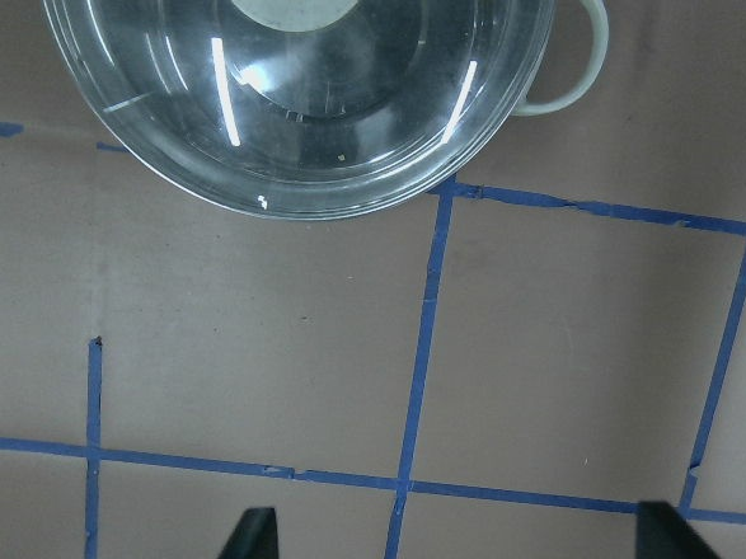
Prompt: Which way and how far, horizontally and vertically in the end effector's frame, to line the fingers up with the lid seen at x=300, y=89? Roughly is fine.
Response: 8 cm to the left / 18 cm up

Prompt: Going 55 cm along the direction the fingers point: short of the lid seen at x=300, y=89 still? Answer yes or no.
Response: no

